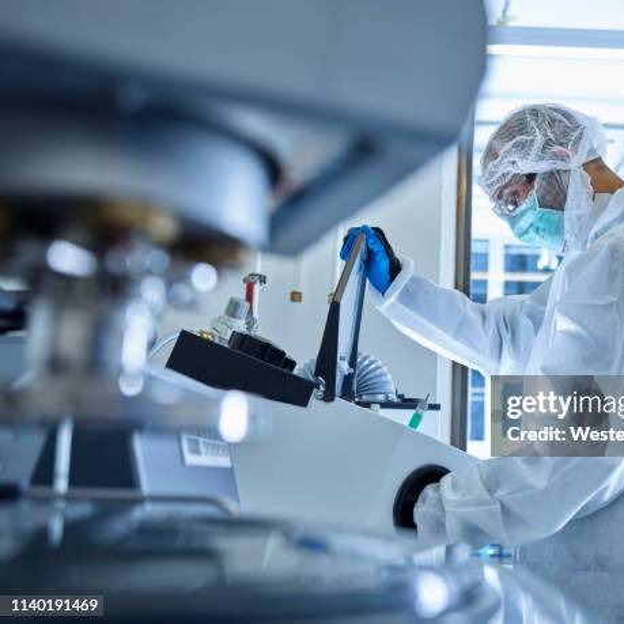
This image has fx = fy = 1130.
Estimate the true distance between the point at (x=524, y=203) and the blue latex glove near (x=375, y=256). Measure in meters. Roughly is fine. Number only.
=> 0.4
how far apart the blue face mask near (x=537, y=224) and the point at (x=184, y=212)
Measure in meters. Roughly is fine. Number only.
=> 1.5
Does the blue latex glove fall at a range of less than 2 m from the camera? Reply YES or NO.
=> NO
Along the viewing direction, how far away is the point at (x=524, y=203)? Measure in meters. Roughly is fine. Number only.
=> 2.7
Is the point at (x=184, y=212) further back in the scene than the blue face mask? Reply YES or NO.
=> NO
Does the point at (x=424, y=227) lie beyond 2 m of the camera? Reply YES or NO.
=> YES
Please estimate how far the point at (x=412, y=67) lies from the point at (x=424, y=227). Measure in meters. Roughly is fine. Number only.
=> 2.3
